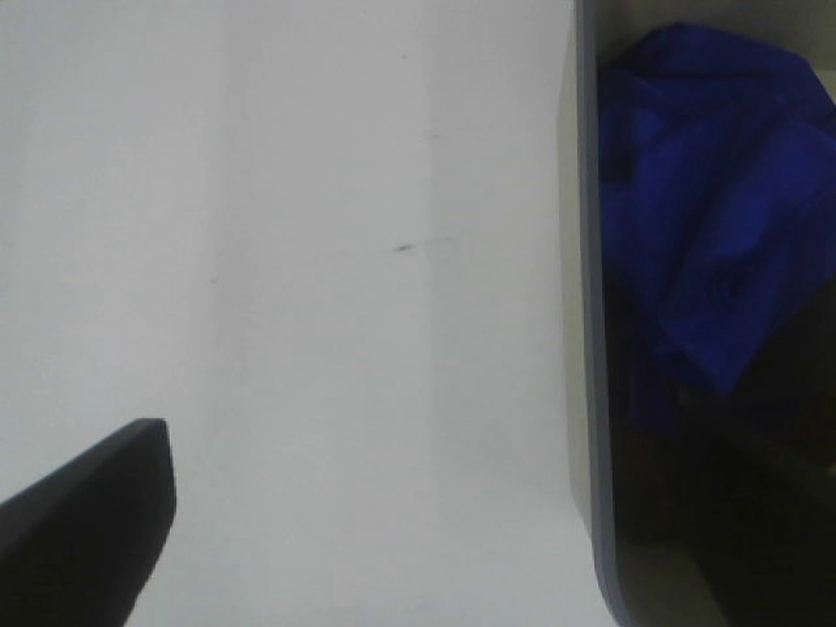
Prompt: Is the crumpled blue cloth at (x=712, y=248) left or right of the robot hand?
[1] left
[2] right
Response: [2]

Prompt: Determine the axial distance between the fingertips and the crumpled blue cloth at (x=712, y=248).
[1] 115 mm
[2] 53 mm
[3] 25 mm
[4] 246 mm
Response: [4]

